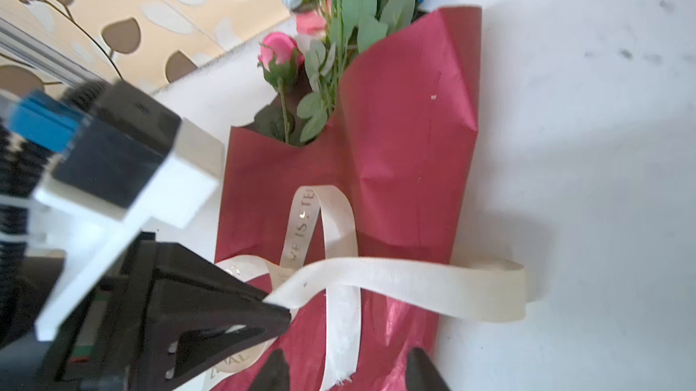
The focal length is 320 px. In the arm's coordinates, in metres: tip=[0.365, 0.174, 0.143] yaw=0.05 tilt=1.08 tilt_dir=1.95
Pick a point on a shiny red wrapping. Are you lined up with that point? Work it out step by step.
Shiny red wrapping: at (392, 150)
Spot straight below the gripper: (456, 372)
Offset right in the picture ≈ -0.007 m
Offset up in the picture ≈ 0.120 m
Picture right, in the arm's axes = (cos(yaw), sin(yaw)) = (cos(0.05), sin(0.05)) = (0.999, 0.050)
Picture up, in the arm's axes = (-sin(yaw), cos(yaw)) = (-0.050, 0.999)
Move = offset right × picture right + offset up × picture up = -0.007 × (0.999, 0.050) + 0.120 × (-0.050, 0.999) = (-0.013, 0.120) m
Goal = tip + move = (0.365, 0.174) + (-0.013, 0.120) = (0.352, 0.294) m
Length of the move = √((-0.013)² + 0.120²) = 0.121 m
Lined up (within 0.02 m)? 0.121 ≥ 0.02, so no
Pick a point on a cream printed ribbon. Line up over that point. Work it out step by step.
Cream printed ribbon: at (466, 300)
Spot straight below the gripper: (456, 372)
Offset right in the picture ≈ 0.021 m
Offset up in the picture ≈ 0.029 m
Picture right, in the arm's axes = (cos(yaw), sin(yaw)) = (cos(0.05), sin(0.05)) = (0.999, 0.050)
Picture up, in the arm's axes = (-sin(yaw), cos(yaw)) = (-0.050, 0.999)
Move = offset right × picture right + offset up × picture up = 0.021 × (0.999, 0.050) + 0.029 × (-0.050, 0.999) = (0.020, 0.030) m
Goal = tip + move = (0.365, 0.174) + (0.020, 0.030) = (0.385, 0.204) m
Length of the move = √(0.020² + 0.030²) = 0.036 m
Already lined up (within 0.02 m)? 0.036 ≥ 0.02, so no
